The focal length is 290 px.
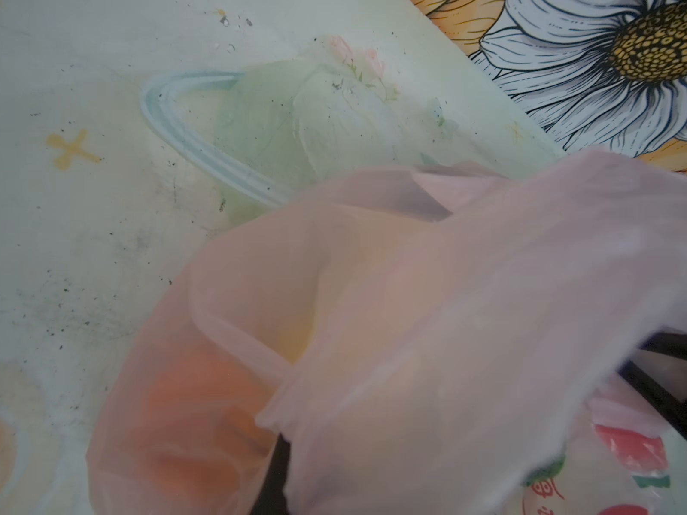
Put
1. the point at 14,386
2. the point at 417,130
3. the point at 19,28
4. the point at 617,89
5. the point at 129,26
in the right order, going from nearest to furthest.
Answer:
the point at 14,386 → the point at 19,28 → the point at 129,26 → the point at 417,130 → the point at 617,89

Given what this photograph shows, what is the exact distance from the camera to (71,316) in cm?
11.8

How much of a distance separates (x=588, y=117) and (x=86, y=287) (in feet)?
1.903

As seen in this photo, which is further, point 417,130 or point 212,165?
point 417,130

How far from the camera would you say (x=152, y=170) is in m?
0.150

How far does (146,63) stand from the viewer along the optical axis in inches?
6.29

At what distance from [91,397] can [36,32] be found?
179mm

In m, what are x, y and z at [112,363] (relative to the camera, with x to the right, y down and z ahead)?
(-0.108, 0.047, 0.123)

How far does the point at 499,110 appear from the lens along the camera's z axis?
0.393 metres

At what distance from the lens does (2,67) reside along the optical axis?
12.0 centimetres

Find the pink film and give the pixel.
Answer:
[440,311]

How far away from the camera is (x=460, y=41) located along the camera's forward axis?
0.369 m

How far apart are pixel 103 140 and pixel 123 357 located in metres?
0.107

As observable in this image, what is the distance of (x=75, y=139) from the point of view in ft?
0.432

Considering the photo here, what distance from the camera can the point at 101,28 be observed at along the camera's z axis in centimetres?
14.9

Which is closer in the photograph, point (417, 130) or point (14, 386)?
point (14, 386)

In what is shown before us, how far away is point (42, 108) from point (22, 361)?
11.5 centimetres

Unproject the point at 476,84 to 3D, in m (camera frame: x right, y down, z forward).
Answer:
(0.163, -0.203, 0.378)
